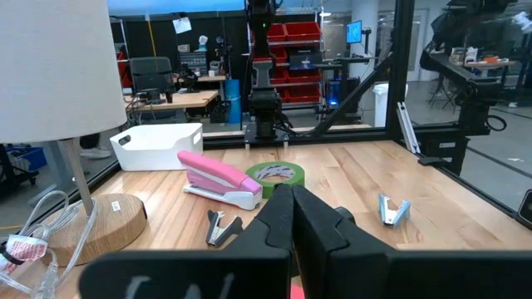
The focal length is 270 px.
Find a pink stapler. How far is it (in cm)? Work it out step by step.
Position in the image: (220, 183)
Endpoints: (213, 198), (223, 163)
Apparent size = sqrt((223 - 213)^2 + (198 - 163)^2) = 36 px
True size: about 6.6 cm
Depth = focal length * true size / apparent size = 270 * 6.6 / 36 = 49.5 cm
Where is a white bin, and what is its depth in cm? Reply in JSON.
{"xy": [141, 156], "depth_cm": 61.3}
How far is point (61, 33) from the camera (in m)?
0.280
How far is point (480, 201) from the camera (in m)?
0.446
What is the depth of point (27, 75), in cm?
27.3
